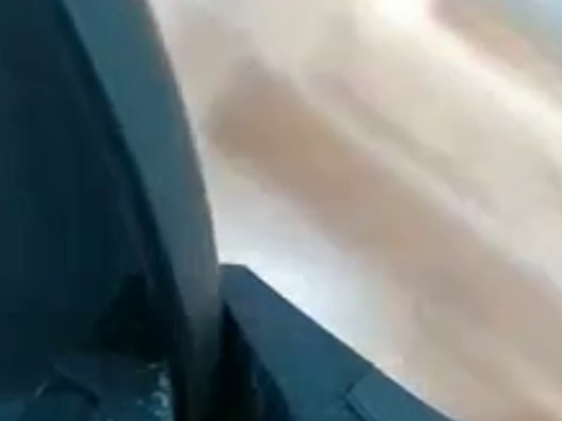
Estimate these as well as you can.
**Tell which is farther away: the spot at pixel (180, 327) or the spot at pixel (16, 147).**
The spot at pixel (16, 147)

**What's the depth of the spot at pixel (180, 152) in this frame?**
8.4 cm

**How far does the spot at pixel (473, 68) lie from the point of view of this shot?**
35.0 cm

